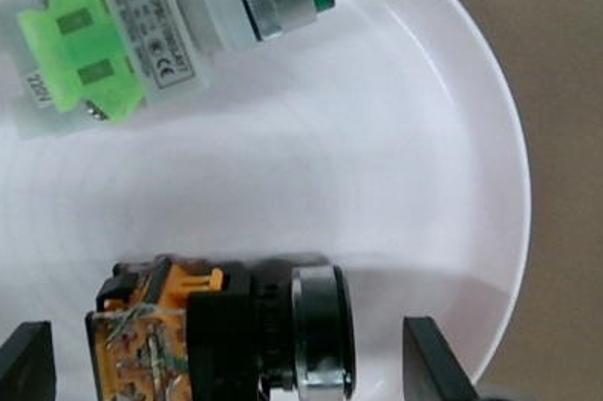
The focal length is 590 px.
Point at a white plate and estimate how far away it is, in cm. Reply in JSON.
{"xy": [357, 141], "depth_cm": 16.7}
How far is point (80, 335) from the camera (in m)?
0.18
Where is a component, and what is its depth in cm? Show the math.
Position in the image: (193, 337)
Edge pixels: (91, 348), (352, 332)
Size in the image = sqrt((352 - 91)^2 + (348 - 332)^2) = 261 px
Real size: about 6.6 cm
Distance = focal length * real size / size in the image = 590 * 6.6 / 261 = 14.9 cm
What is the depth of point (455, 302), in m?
0.17
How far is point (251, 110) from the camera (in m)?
0.17
